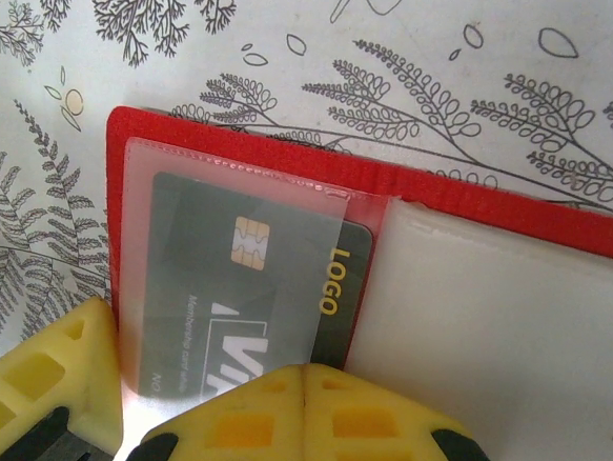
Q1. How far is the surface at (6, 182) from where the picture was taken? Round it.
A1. Looks like 14 centimetres.

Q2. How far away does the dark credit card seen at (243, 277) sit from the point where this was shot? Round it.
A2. Depth: 10 centimetres.

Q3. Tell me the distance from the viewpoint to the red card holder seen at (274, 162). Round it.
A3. About 9 centimetres from the camera.

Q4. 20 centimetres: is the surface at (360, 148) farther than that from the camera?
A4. no

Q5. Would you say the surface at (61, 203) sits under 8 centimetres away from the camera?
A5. no

